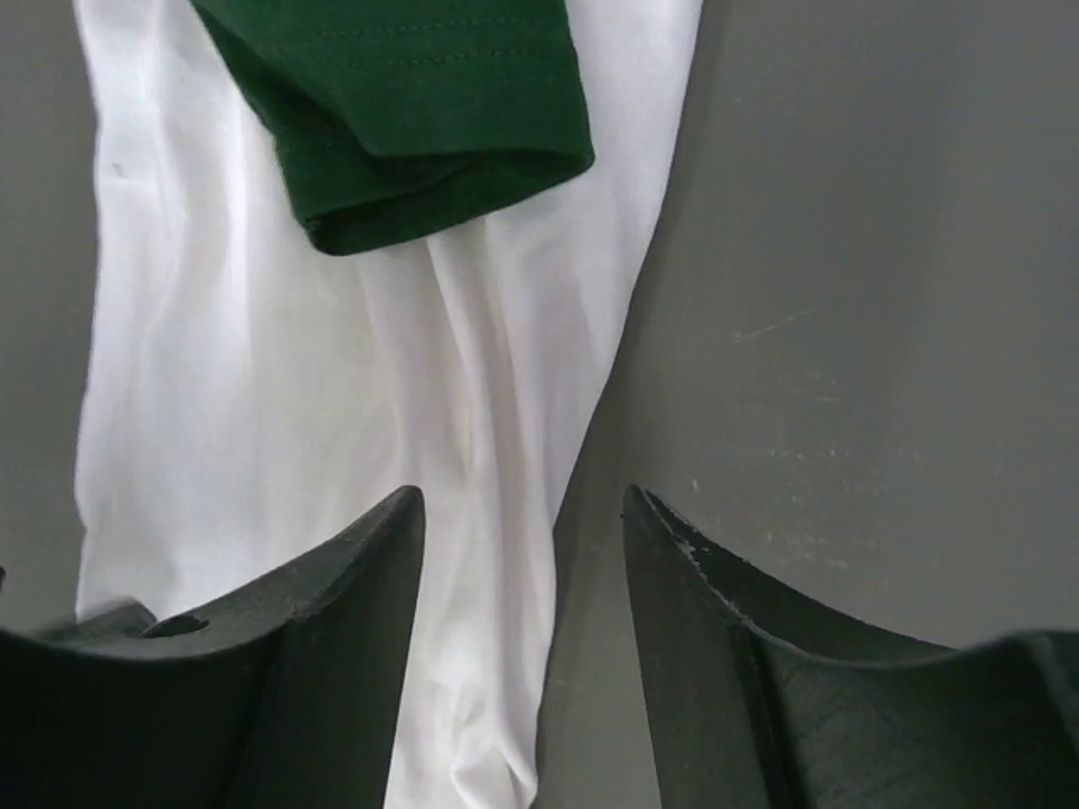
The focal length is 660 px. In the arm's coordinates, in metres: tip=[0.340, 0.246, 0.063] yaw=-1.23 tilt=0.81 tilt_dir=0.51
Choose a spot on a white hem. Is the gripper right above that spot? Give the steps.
White hem: pixel (304, 388)
Spot straight below the gripper: (541, 478)
Offset right in the image: about -0.067 m
Offset up in the image: about 0.023 m
Image right, in the arm's axes = (cos(yaw), sin(yaw)) = (cos(-1.23), sin(-1.23)) = (0.334, -0.942)
Image up, in the arm's axes = (-sin(yaw), cos(yaw)) = (0.942, 0.334)
Move = offset right * image right + offset up * image up = -0.067 * (0.334, -0.942) + 0.023 * (0.942, 0.334) = (-0.001, 0.071) m
New position = tip + move = (0.340, 0.246) + (-0.001, 0.071) = (0.339, 0.317) m
Distance to move = sqrt((-0.001)^2 + 0.071^2) = 0.071 m
Lined up (within 0.02 m)? 0.071 >= 0.02, so no
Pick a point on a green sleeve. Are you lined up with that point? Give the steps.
Green sleeve: pixel (422, 118)
Spot straight below the gripper: (541, 478)
Offset right in the image: about -0.020 m
Offset up in the image: about 0.081 m
Image right, in the arm's axes = (cos(yaw), sin(yaw)) = (cos(-1.23), sin(-1.23)) = (0.334, -0.942)
Image up, in the arm's axes = (-sin(yaw), cos(yaw)) = (0.942, 0.334)
Move = offset right * image right + offset up * image up = -0.020 * (0.334, -0.942) + 0.081 * (0.942, 0.334) = (0.070, 0.046) m
New position = tip + move = (0.340, 0.246) + (0.070, 0.046) = (0.410, 0.292) m
Distance to move = sqrt(0.070^2 + 0.046^2) = 0.084 m
Lined up (within 0.02 m)? 0.084 >= 0.02, so no
